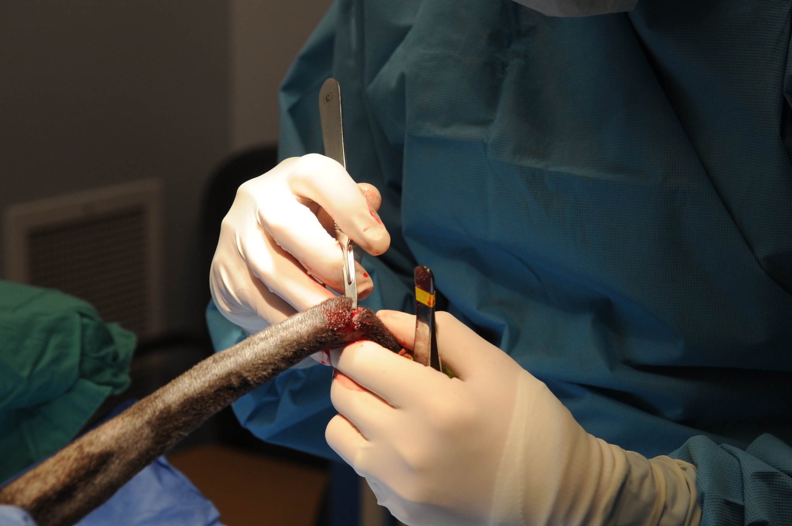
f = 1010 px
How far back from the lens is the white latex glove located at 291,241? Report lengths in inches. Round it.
23 inches
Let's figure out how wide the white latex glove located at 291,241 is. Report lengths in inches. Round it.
4 inches
